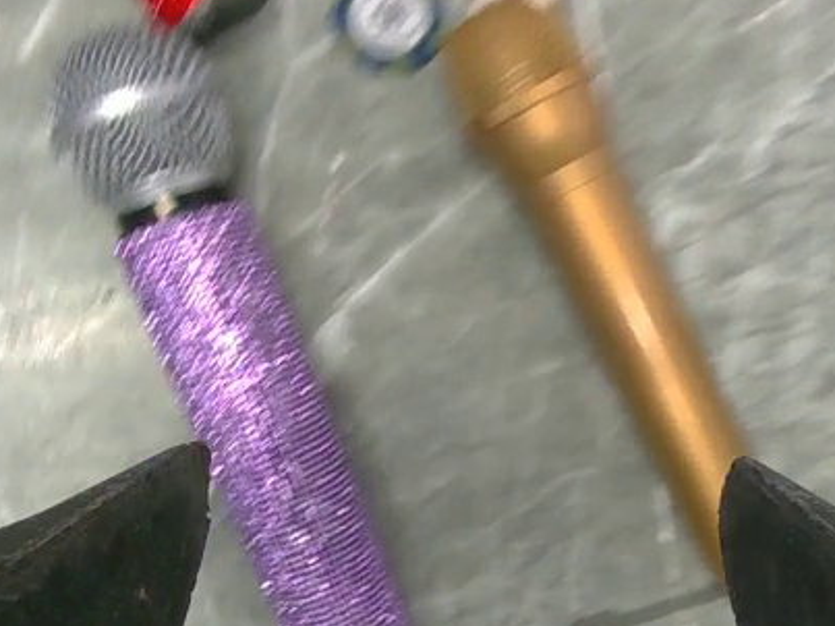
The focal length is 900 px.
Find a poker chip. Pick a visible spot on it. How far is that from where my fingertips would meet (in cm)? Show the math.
Where the fingertips would meet: pixel (462, 467), depth ≈ 14.9 cm
Poker chip: pixel (388, 13), depth ≈ 30.9 cm
Forward = object depth - fingertip depth = 30.9 - 14.9 = 16.0 cm
Right of the fingertips ≈ -3.2 cm
Down from the fingertips ≈ -13.8 cm
Distance = √(forward² + right² + down²) = √(16.0² + (-3.2)² + (-13.8)²) = 21.4 cm
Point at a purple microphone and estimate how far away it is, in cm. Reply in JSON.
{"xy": [137, 108], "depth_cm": 24.5}
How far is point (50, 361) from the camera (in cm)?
28.1
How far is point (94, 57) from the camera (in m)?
0.247
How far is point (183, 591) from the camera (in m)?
0.138
